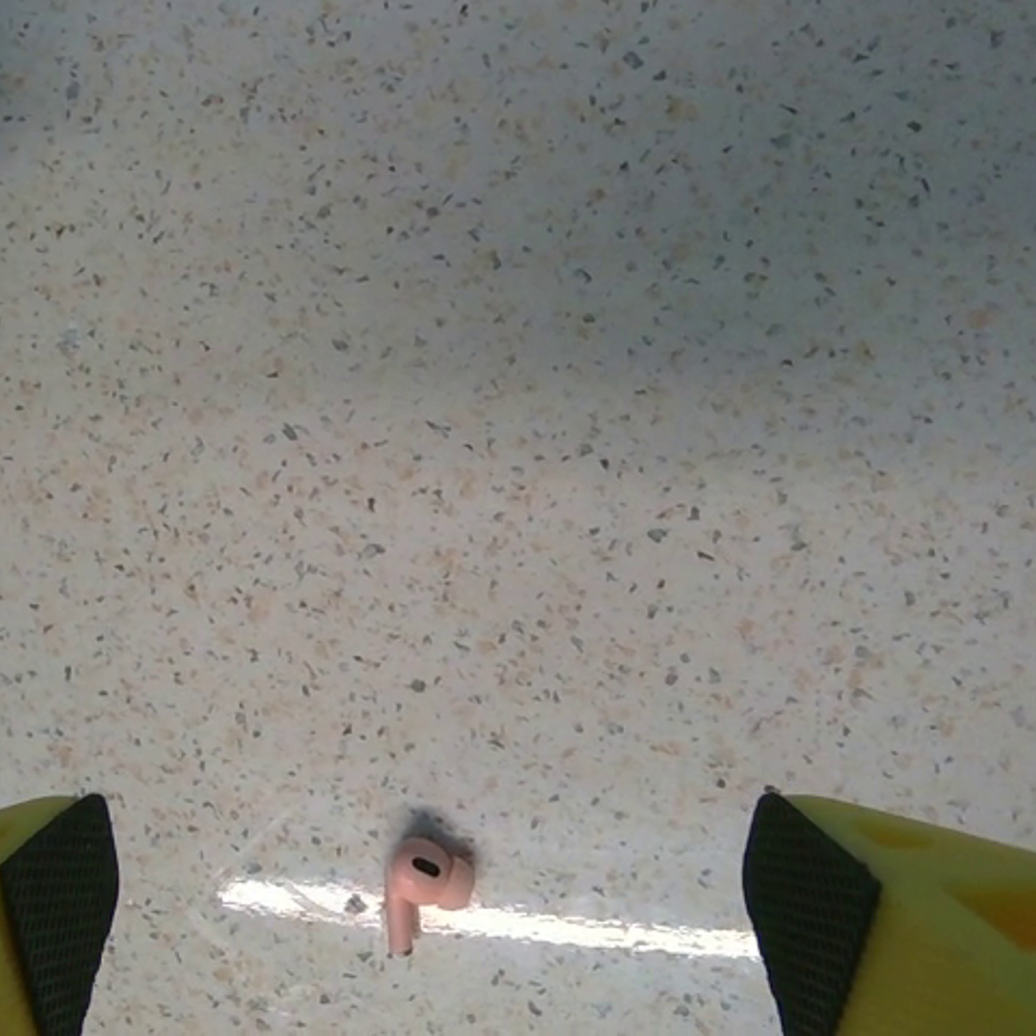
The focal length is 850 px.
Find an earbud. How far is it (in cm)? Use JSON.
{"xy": [417, 881], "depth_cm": 20.5}
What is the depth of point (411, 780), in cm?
21.9
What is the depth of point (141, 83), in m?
0.233
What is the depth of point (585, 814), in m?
0.208
